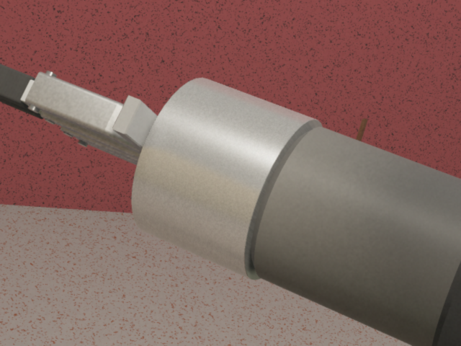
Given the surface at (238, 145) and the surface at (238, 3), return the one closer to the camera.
The surface at (238, 145).
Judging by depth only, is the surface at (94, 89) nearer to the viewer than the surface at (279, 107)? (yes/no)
No.
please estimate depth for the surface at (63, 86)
38.5 centimeters.
